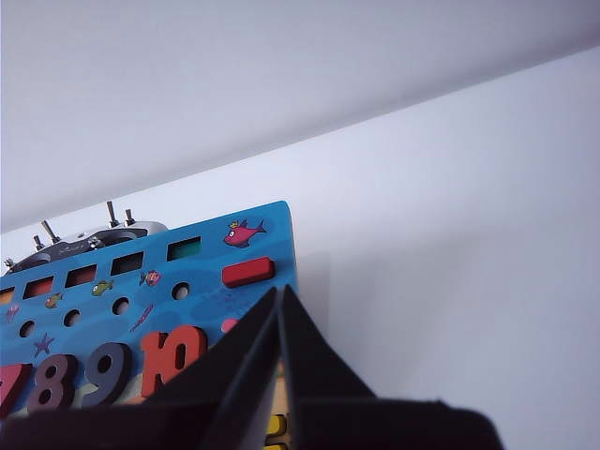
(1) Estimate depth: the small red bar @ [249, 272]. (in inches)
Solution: Roughly 10.3 inches
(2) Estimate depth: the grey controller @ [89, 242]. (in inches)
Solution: Roughly 13.5 inches
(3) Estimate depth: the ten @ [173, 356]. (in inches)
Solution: Roughly 9.7 inches
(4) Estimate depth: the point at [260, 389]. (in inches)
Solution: Roughly 4.2 inches
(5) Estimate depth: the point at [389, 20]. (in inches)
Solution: Roughly 18.8 inches
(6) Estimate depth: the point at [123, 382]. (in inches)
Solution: Roughly 9.9 inches
